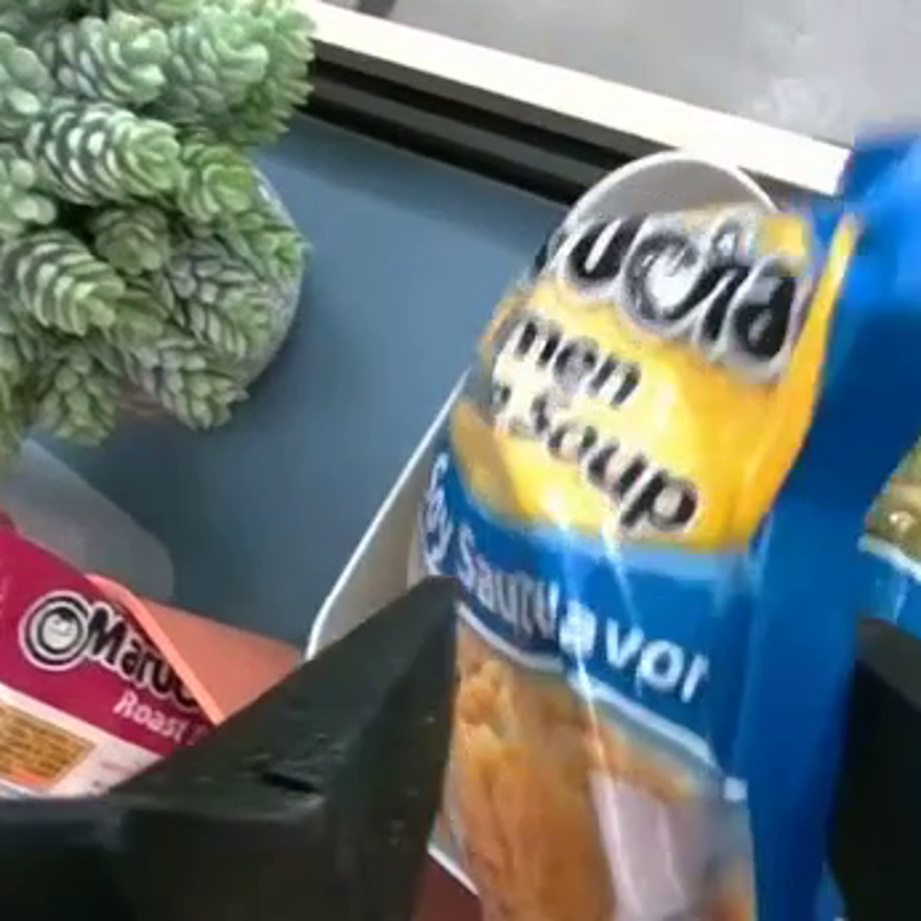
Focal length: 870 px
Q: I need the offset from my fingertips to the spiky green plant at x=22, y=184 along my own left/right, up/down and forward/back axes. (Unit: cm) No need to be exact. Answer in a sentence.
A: Using the gripper's own axes, the move from the fingertips to the spiky green plant at x=22, y=184 is 12 cm left, 5 cm up and 9 cm forward.
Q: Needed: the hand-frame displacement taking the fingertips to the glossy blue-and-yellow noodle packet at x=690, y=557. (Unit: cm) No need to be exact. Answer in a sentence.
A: The fingertips will meet the glossy blue-and-yellow noodle packet at x=690, y=557 after a gripper-frame move of 0 cm right, 2 cm up and 2 cm back.
